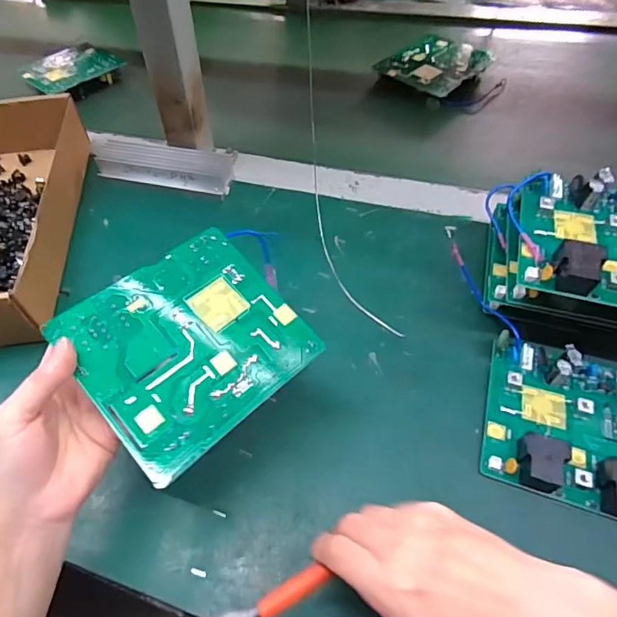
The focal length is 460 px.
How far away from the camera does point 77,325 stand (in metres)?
0.26

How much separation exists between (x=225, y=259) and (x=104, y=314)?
8.7cm

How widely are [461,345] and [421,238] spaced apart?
0.12 metres

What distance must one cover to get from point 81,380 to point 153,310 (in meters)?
0.06

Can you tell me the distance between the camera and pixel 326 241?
462 mm

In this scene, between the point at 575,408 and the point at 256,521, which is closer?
the point at 256,521

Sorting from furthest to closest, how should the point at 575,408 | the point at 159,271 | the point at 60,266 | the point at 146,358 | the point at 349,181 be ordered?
the point at 349,181
the point at 60,266
the point at 575,408
the point at 159,271
the point at 146,358

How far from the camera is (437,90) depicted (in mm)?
592

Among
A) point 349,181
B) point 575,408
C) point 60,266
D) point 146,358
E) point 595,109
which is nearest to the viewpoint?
point 146,358

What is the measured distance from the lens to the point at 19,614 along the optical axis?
0.24 m

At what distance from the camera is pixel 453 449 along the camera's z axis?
0.35m

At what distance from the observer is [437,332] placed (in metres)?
0.41

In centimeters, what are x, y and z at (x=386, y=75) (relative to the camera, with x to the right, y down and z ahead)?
(10.1, -31.0, 61.7)

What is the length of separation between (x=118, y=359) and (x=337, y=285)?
0.758 feet

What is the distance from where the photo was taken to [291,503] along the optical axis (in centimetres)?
32.8

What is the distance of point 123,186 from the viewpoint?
0.51m

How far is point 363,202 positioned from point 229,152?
0.17 metres

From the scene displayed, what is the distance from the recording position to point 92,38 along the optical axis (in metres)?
0.93

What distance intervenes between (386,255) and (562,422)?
0.20 meters

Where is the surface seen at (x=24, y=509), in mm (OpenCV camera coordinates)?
(-149, 106, 232)

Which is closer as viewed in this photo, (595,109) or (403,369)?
(403,369)

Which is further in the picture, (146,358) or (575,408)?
(575,408)

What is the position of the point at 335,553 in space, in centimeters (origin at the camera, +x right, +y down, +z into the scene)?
(1.2, 12.3, 24.1)
